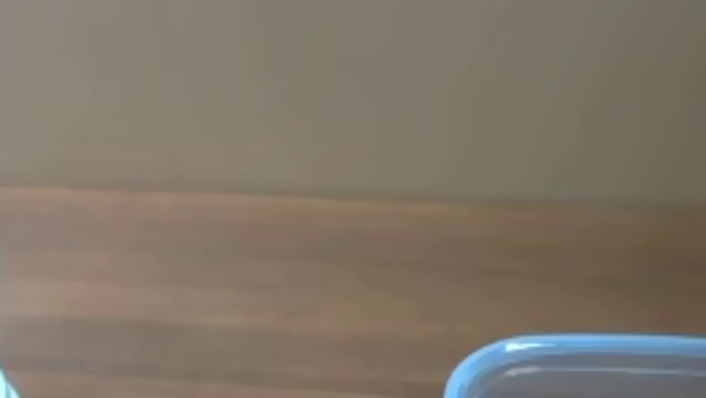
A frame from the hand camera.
Can you estimate how far point (428, 101) is from point (301, 44)?
1) 9.4 cm
2) 19.1 cm
=> 1
Tell me how far into the scene point (320, 109) sits, measured from the camera.
1) 61.6 cm
2) 33.0 cm
=> 1
Estimate the camera's range to point (301, 44).
1) 59.8 cm
2) 35.8 cm
3) 12.8 cm
4) 21.4 cm
=> 1
